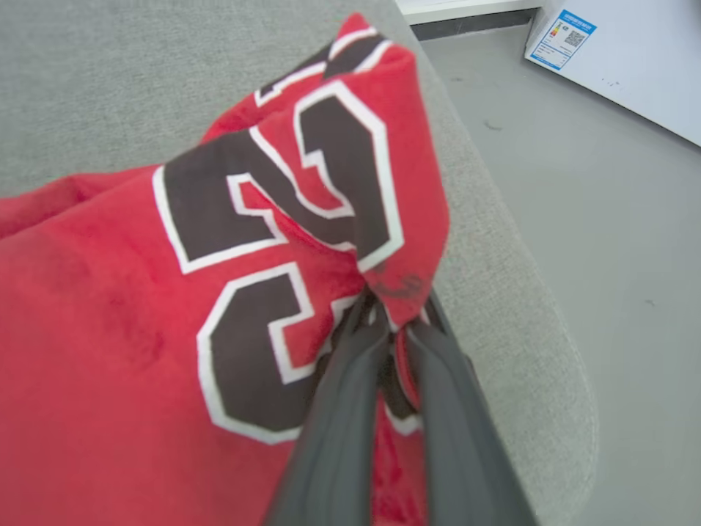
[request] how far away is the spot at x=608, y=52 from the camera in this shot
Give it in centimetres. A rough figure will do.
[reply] 58 centimetres
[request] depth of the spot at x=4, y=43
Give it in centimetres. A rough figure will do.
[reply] 19 centimetres
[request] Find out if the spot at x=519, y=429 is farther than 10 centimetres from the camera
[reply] Yes
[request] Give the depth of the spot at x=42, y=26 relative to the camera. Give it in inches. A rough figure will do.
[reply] 8 inches
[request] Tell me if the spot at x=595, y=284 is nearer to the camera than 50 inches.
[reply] Yes
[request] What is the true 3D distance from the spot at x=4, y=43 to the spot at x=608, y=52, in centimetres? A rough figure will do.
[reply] 80 centimetres
